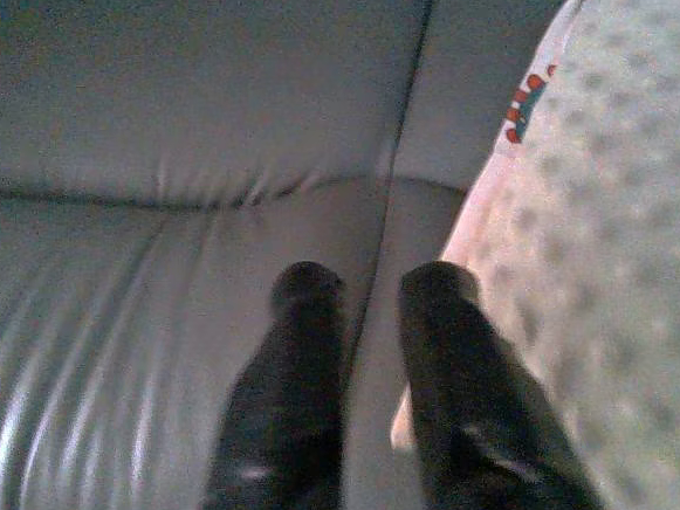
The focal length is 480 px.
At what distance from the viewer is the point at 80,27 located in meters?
0.421

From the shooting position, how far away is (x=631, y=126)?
177mm

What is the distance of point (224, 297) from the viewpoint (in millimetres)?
258

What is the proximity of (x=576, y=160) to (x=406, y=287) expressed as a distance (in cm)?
11.6

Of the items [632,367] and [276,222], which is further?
[276,222]

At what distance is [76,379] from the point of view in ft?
0.827

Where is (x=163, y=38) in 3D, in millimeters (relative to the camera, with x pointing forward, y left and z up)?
(393, 146, 180)

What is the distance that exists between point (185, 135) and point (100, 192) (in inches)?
2.88

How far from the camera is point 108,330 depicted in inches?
10.37

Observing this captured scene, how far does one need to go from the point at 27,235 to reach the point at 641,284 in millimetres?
356

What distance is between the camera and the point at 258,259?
0.886 feet

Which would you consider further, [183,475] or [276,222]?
[276,222]

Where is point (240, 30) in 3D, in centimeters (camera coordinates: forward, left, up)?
(37.8, 7.9, 17.9)

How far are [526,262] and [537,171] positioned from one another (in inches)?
1.75

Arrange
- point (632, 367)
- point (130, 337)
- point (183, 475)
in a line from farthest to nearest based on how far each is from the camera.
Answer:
point (130, 337) → point (183, 475) → point (632, 367)

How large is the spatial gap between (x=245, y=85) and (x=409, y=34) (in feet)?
0.411

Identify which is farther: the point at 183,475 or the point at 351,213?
the point at 351,213

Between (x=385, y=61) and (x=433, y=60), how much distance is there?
3.3cm

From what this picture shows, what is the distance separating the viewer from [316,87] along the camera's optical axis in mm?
333

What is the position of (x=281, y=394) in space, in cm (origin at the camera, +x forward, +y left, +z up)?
(6.3, 0.8, -1.9)

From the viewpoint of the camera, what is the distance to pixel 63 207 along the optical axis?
0.337 m

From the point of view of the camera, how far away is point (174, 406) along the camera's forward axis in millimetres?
230

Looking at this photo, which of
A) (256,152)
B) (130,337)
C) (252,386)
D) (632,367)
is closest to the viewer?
(252,386)
